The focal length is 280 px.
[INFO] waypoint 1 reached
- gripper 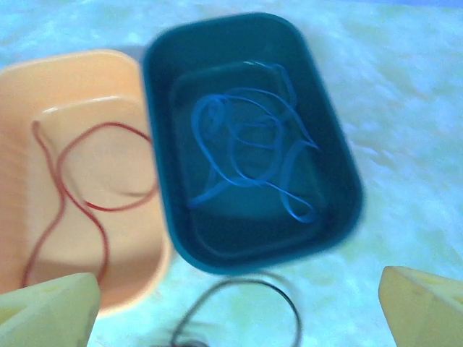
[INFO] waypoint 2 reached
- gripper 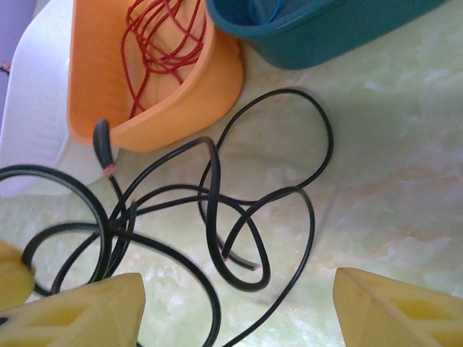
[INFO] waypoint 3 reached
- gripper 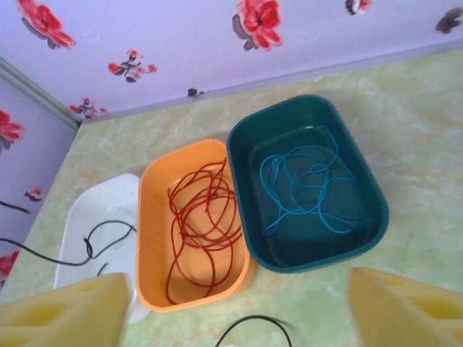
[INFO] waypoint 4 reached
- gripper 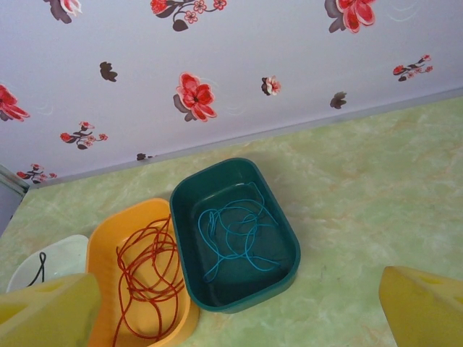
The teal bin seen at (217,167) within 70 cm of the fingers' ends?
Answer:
Yep
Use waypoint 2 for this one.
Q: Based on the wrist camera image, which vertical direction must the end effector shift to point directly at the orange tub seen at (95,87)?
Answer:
Up
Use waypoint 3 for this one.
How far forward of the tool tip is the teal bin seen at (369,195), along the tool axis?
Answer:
22.6 cm
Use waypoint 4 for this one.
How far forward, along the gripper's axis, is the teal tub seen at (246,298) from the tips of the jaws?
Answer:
18.4 cm
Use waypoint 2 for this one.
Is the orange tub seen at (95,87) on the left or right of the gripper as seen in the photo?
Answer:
Left
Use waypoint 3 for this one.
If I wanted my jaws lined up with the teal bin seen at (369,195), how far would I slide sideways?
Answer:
Right 16.1 cm
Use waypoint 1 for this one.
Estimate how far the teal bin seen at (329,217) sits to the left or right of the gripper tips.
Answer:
Right 9.0 cm
